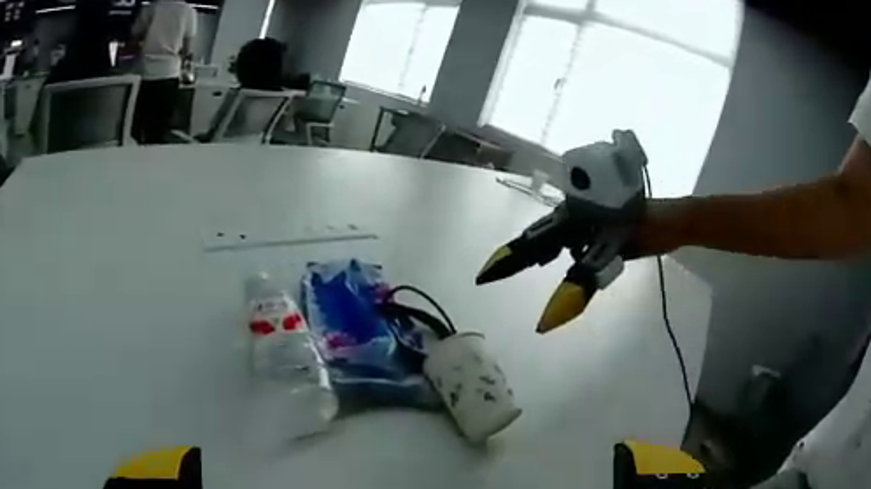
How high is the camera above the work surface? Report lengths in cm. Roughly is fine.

25

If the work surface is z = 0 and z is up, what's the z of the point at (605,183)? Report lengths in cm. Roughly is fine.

24

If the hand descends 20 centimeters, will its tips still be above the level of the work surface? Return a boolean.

False

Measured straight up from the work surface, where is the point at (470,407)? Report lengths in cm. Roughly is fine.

4

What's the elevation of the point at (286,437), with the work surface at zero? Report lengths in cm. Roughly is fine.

0

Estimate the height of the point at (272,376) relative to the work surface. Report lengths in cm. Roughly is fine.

4

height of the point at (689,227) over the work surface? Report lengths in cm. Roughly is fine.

24

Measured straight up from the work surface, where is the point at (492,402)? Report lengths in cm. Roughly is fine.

5

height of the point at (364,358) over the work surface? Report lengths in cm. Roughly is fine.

3

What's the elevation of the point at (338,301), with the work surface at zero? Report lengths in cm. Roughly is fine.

3

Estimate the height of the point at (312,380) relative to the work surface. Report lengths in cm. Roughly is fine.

4

